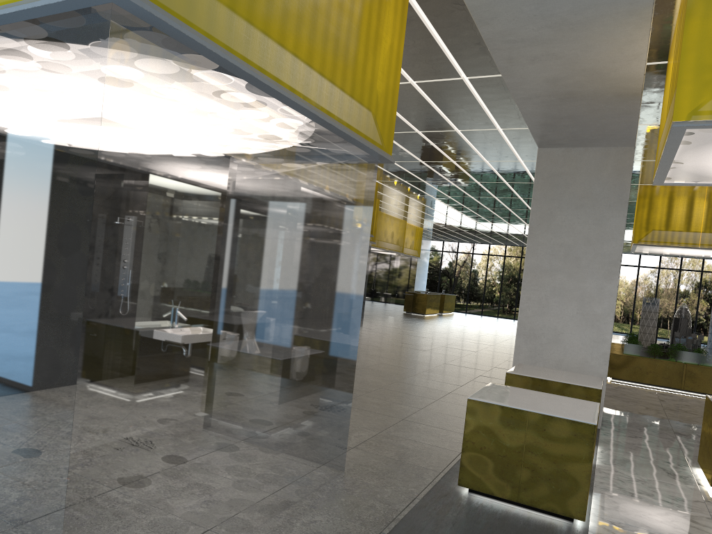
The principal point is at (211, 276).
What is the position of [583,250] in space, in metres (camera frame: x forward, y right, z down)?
(11.52, 7.22, -0.49)

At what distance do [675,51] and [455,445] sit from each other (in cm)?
584

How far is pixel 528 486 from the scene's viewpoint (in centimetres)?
660

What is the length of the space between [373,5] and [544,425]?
16.1 ft

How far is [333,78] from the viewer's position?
5.67m

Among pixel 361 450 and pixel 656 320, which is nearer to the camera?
pixel 361 450

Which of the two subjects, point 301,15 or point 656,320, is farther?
point 656,320

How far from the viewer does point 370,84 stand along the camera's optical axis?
647cm

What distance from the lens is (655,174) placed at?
25.8 feet

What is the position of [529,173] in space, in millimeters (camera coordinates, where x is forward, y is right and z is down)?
(17727, 9501, -3064)

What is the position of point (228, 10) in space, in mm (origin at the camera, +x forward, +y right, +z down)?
(4148, 123, -1859)

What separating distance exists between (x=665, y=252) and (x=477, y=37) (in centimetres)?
1545

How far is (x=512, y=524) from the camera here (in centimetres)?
627

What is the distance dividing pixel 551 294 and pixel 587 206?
5.97ft

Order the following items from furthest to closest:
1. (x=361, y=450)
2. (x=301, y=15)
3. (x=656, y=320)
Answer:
(x=656, y=320) → (x=361, y=450) → (x=301, y=15)

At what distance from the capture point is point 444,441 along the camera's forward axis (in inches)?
365

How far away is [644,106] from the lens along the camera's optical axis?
10385 millimetres

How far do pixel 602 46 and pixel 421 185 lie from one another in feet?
50.8

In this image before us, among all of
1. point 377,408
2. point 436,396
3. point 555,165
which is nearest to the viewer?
point 377,408

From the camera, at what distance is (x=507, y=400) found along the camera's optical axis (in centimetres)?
702

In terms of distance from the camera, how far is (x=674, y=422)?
12.6 meters

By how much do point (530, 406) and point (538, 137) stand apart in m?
6.48

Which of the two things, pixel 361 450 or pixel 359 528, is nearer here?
pixel 359 528
